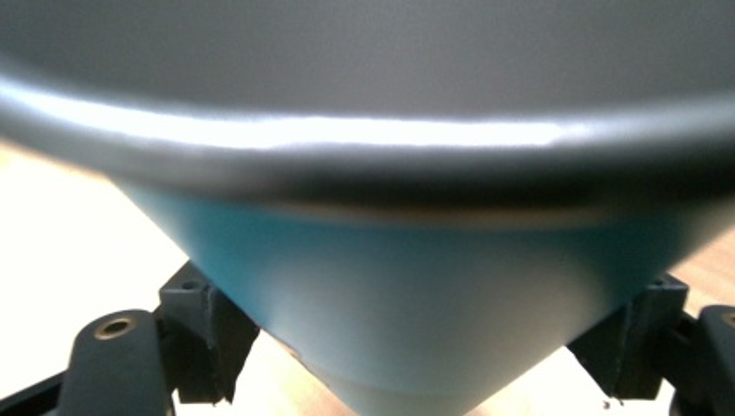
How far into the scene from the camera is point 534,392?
15.2cm

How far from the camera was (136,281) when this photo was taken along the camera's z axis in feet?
0.702

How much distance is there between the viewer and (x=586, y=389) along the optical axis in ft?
0.497
